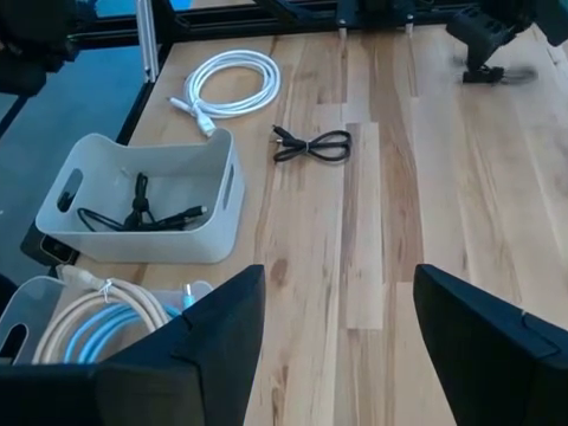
Tell me the distance between the camera and the point at column 549, row 283.
~35.8cm.
how far is the point at column 427, row 315 from the point at column 549, row 283 in real life
~35.1cm.
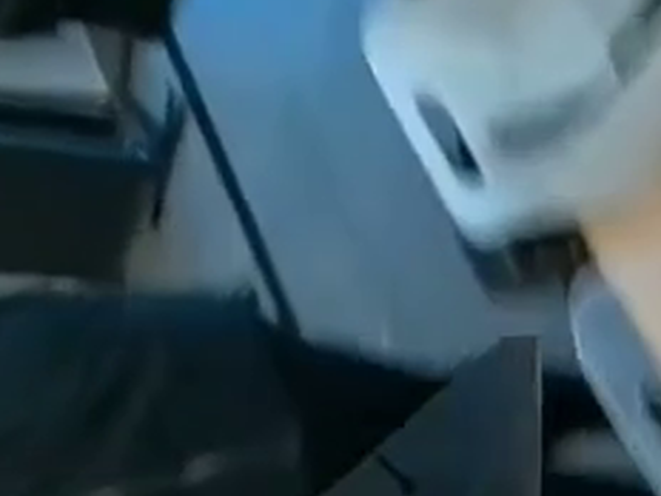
Tell me the distance between the camera and the point at column 24, row 69.
~304.4cm.
how far is the point at column 32, row 189 from the point at column 132, row 220 in real life
~32.3cm.
